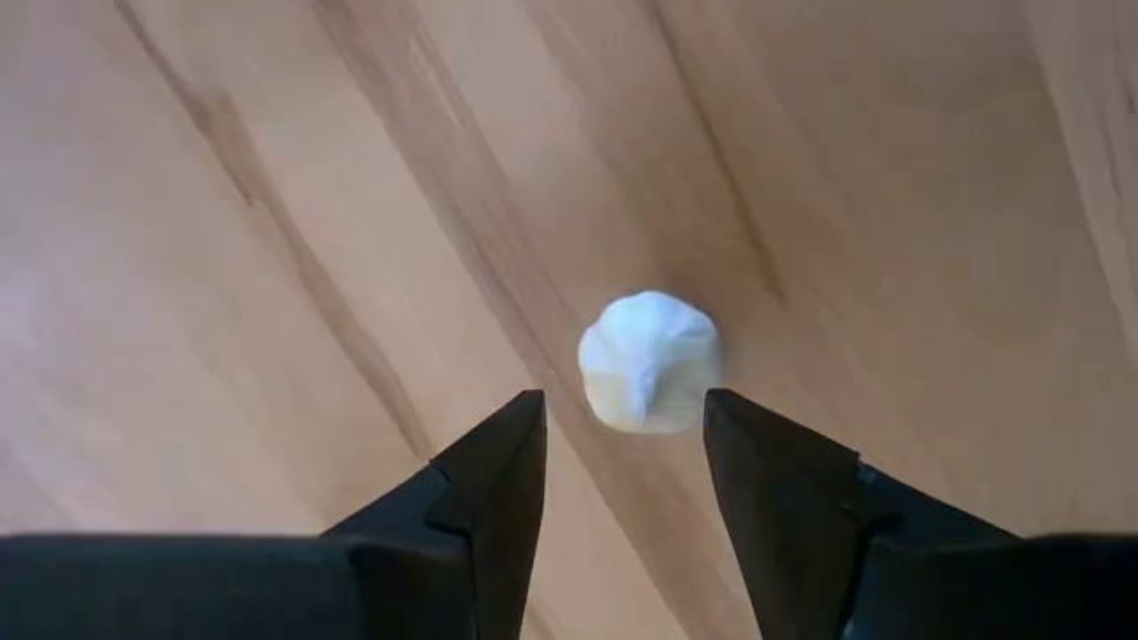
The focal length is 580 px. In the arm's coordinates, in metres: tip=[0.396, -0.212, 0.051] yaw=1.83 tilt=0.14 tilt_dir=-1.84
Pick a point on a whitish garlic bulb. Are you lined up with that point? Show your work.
Whitish garlic bulb: at (649, 345)
Where the gripper would land: (630, 390)
Offset right in the image ~ 0.004 m
Offset up in the image ~ 0.009 m
Image right, in the arm's axes = (cos(yaw), sin(yaw)) = (cos(1.83), sin(1.83)) = (-0.256, 0.967)
Image up, in the arm's axes = (-sin(yaw), cos(yaw)) = (-0.967, -0.256)
Move = offset right * image right + offset up * image up = 0.004 * (-0.256, 0.967) + 0.009 * (-0.967, -0.256) = (-0.010, 0.002) m
Goal = tip + move = (0.396, -0.212) + (-0.010, 0.002) = (0.386, -0.210) m
Length of the move = sqrt((-0.010)**2 + 0.002**2) = 0.010 m
Lined up (within 0.02 m)? 0.010 < 0.02, so yes
